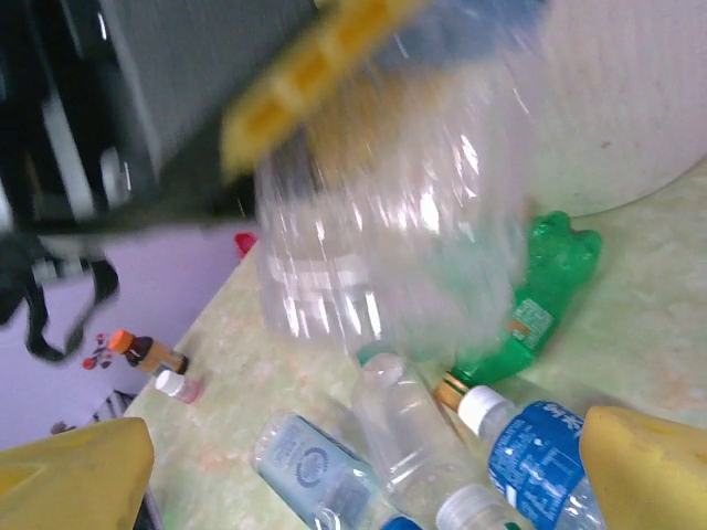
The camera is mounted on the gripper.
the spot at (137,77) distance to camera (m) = 0.061
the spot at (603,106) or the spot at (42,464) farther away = spot at (603,106)
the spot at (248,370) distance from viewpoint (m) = 0.517
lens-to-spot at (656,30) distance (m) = 0.245
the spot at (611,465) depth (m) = 0.082
